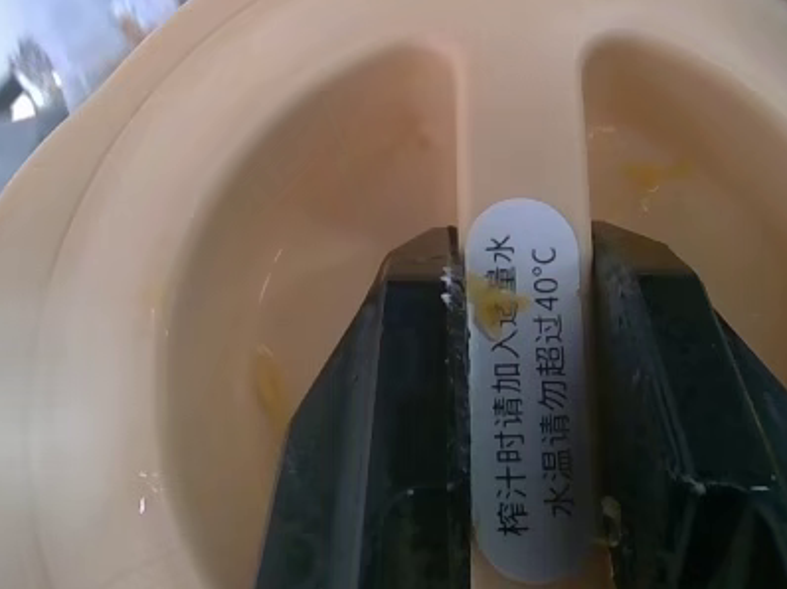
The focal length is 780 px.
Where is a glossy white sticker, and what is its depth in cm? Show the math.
Pixel: (524, 394)
Endpoints: (522, 198), (537, 583)
Size in the image = sqrt((537 - 522)**2 + (583 - 198)**2) = 385 px
Real size ~ 4.0 cm
Distance = focal length * real size / size in the image = 780 * 4.0 / 385 = 8.1 cm
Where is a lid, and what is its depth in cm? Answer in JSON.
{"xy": [467, 285], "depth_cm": 8.6}
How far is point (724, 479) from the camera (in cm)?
6.0
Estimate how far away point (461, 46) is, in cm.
10.5
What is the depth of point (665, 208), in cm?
11.8
